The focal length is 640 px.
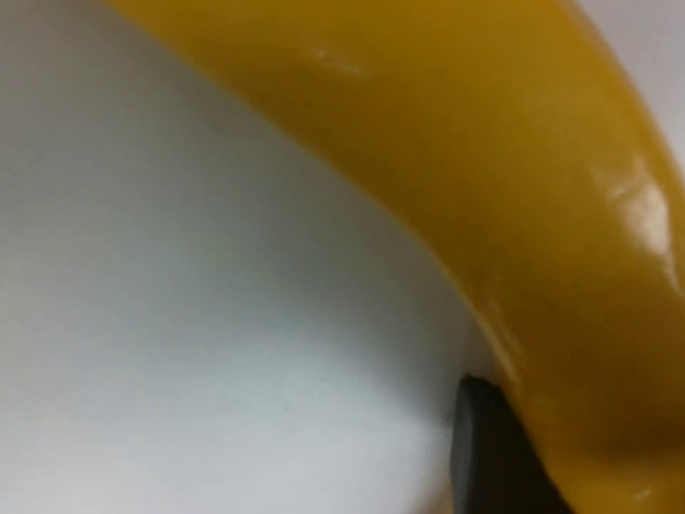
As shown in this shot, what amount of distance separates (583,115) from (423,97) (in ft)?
0.066

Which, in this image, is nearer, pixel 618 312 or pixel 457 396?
pixel 618 312

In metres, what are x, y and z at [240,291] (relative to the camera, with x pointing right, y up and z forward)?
(-0.017, -0.006, 0.108)

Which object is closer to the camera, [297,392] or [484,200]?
[484,200]

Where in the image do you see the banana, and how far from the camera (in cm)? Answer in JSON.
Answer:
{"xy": [516, 178], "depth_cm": 8.2}

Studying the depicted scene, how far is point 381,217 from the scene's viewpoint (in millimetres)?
104

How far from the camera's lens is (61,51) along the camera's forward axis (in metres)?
0.089

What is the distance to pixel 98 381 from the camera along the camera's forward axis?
110mm

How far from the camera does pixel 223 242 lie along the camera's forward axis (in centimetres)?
10.4

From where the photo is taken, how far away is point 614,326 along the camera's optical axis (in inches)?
3.46

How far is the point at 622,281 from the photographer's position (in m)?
0.086

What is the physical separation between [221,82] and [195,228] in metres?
0.026

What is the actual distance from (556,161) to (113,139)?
0.062 metres

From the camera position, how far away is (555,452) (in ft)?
0.321

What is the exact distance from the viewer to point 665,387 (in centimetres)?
9.2

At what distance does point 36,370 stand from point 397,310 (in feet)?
0.202

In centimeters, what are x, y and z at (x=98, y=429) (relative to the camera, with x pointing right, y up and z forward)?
(-4.3, -3.1, 11.4)
